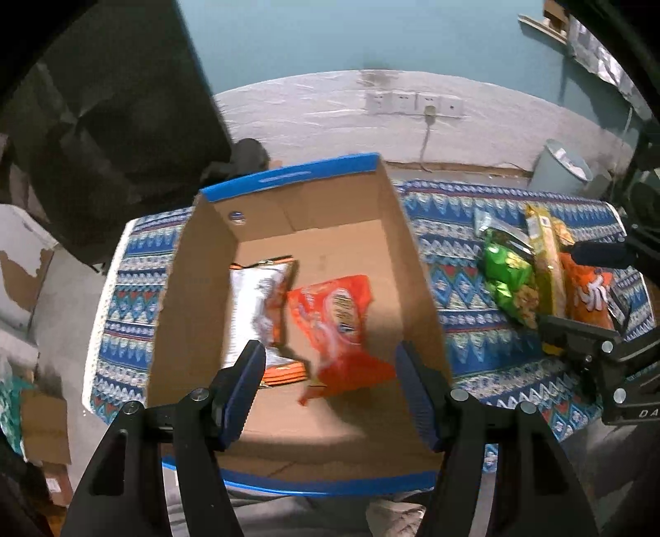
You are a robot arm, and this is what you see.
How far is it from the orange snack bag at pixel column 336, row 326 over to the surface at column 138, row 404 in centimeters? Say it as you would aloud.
Sixteen centimetres.
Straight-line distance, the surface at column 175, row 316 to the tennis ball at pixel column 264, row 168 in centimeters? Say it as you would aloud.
Not found.
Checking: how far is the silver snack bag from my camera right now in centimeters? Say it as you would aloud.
Twenty-four centimetres.
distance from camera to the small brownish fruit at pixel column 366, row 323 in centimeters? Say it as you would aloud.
No small brownish fruit in this image.
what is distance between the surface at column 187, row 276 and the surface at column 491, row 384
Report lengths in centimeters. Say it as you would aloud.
Thirty-five centimetres.
